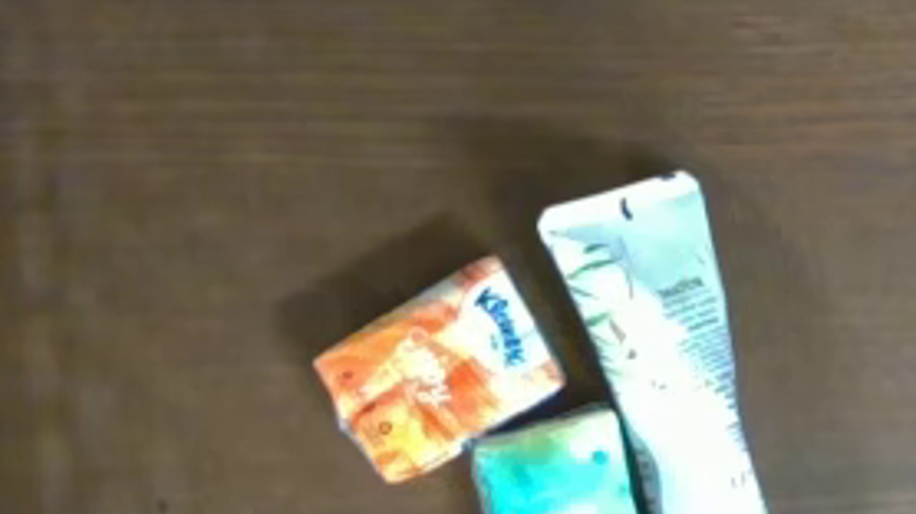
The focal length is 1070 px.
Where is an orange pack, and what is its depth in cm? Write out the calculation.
Location: (446, 364)
Opposite edges: (345, 431), (531, 319)
Span in the image = √((531 − 345)² + (431 − 319)²) = 217 px
Actual span ≈ 7.6 cm
Distance = focal length × actual span / span in the image = 1070 × 7.6 / 217 = 37.5 cm
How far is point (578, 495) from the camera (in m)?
0.37
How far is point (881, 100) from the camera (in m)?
0.40
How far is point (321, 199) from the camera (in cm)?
39.4
